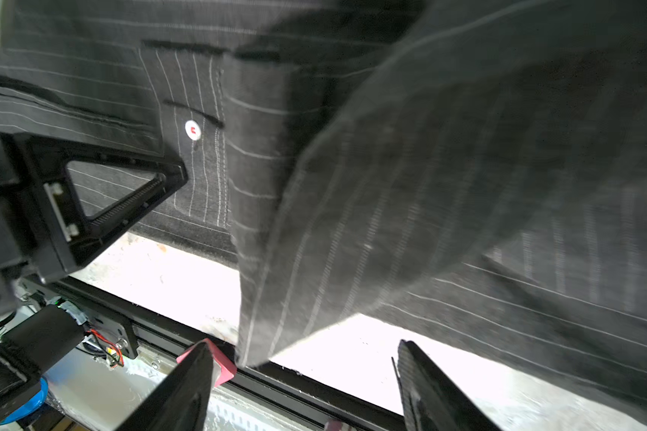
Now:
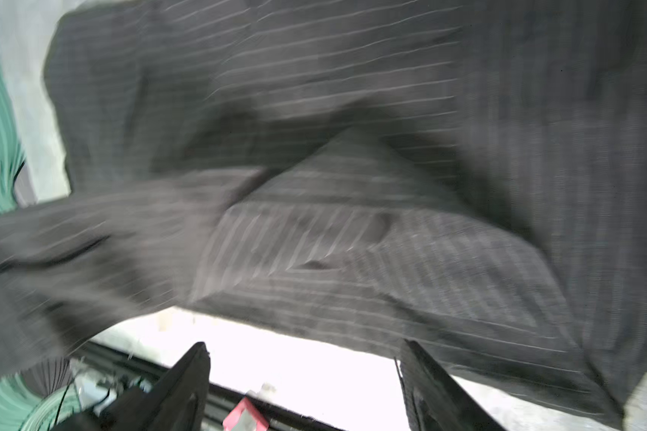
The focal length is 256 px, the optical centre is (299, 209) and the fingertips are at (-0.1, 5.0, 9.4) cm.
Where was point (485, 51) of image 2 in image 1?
out of view
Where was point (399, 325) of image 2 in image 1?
[493, 306]
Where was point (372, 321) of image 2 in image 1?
[442, 293]
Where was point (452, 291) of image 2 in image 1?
[624, 269]
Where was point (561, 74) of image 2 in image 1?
out of view
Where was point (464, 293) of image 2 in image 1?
[645, 275]
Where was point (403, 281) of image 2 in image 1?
[527, 239]
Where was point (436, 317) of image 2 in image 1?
[556, 301]
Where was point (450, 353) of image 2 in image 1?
[570, 358]
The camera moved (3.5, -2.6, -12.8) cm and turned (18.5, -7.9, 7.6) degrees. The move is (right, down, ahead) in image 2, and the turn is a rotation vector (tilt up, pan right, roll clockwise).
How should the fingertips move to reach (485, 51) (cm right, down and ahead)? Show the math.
In image 1: out of view, so can't triangulate
Estimated depth: about 17.8 cm
Right of the camera: about 13.0 cm
Down from the camera: about -10.4 cm
From the fingertips = (right, down, depth) - fingertips = (13.0, -10.4, 17.8) - (-0.1, 5.0, 9.4) = (13.1, -15.4, 8.4) cm
Between the fingers? no
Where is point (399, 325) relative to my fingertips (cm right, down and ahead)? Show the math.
In image 1: (493, 306)
Lens distortion: small
Without the rotation = (493, 306) rotated by (-18.5, 7.9, -7.6) degrees = (629, 401)
Disparity in x = 629 - 399 = 230 px
Pixels from centre = 629 - 299 = 330 px
Depth = (focal length * move right - pixels from centre * move ahead) / disparity = (256 * 3.5 - 330 * (-12.8)) / 230 = (896 - (-4224)) / 230 = 5120 / 230 = 22.3 cm
Right of the camera: about 8.7 cm
Down from the camera: about 9.5 cm
From the fingertips = (right, down, depth) - fingertips = (8.7, 9.5, 22.3) - (-0.1, 5.0, 9.4) = (8.8, 4.5, 12.9) cm
Between the fingers? no
